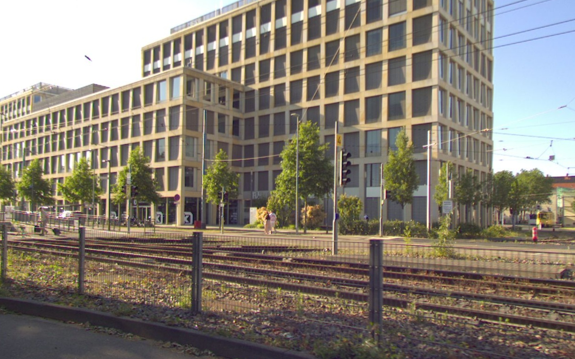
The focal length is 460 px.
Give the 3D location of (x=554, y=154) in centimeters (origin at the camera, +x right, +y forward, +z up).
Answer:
(1724, 3108, 153)

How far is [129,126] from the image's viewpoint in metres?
63.6

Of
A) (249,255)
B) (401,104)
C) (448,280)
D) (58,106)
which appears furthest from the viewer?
(58,106)

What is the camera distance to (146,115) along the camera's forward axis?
6145 centimetres

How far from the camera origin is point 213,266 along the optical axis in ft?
40.2

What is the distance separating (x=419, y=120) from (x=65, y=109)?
5709 centimetres

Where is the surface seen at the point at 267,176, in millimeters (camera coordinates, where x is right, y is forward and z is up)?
(-2720, 61929, 294)

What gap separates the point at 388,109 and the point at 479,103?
14.8 m

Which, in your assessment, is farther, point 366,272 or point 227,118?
point 227,118

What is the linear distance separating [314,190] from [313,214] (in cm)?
876

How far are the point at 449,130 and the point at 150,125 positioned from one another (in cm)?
3694

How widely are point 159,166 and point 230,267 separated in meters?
49.4

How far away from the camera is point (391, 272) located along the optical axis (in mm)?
10993

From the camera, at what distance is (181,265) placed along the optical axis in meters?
12.8

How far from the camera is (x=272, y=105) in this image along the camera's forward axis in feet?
204

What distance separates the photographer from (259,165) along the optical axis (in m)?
62.8

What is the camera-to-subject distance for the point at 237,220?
2517 inches

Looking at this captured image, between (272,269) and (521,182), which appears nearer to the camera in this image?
(272,269)

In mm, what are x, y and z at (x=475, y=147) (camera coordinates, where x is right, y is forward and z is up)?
(23294, 59205, 3869)

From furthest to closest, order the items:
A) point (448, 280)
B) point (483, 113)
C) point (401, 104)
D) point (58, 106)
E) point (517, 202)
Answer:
point (58, 106)
point (483, 113)
point (517, 202)
point (401, 104)
point (448, 280)

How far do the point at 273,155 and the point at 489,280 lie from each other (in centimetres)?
5274

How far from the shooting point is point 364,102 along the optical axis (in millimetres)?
53712

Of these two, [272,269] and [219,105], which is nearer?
[272,269]
